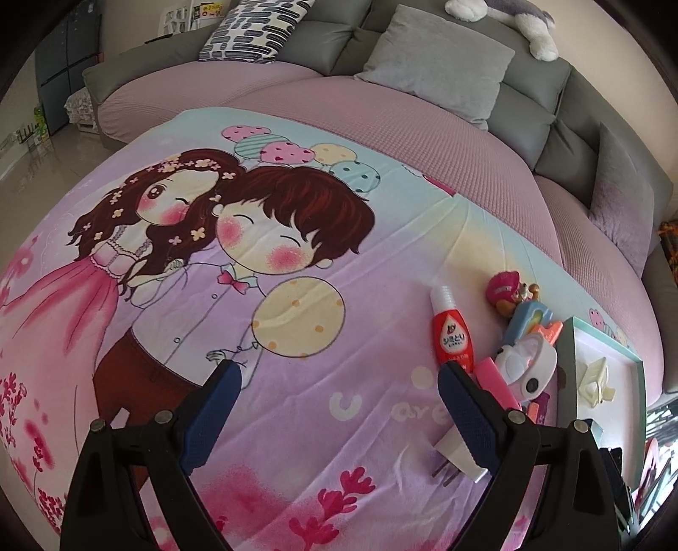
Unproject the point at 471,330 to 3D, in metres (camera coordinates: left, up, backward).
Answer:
(-0.114, -0.033, -0.200)

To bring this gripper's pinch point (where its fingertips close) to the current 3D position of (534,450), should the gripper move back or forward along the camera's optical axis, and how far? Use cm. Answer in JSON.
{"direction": "back", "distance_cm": 8.2}

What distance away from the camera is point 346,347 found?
17.6cm

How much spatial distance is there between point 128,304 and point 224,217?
0.367 ft

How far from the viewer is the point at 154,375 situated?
135 mm

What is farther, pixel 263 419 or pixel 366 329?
pixel 366 329

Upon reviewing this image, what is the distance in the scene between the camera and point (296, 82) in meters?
0.485

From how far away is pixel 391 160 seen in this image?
0.316m

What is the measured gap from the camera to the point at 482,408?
0.243 feet

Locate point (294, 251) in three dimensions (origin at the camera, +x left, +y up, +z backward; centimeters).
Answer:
(3.4, 3.2, -20.5)

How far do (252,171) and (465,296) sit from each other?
0.799 feet

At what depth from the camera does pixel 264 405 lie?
145mm

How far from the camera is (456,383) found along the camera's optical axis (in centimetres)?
9.4

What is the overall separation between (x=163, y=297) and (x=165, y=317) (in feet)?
0.055

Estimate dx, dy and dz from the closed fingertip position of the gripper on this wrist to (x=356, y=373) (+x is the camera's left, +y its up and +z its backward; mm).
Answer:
(-12, -20, -37)

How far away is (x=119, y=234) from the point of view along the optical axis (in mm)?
179

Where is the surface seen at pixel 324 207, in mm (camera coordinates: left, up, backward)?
(12, 78, -234)

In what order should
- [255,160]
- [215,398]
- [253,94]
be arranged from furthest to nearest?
[253,94]
[255,160]
[215,398]

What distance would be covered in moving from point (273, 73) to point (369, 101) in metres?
0.358

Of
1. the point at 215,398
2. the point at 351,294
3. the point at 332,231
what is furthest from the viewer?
the point at 332,231

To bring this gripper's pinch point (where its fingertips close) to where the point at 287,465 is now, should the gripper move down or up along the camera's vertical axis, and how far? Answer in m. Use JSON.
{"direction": "down", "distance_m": 0.068}

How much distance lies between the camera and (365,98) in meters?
0.460

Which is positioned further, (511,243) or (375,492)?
(511,243)

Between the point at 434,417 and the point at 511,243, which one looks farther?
the point at 511,243

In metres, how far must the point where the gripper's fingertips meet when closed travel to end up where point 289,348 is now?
0.050

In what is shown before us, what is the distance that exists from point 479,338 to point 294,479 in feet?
0.588

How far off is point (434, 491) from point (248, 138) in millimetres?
405
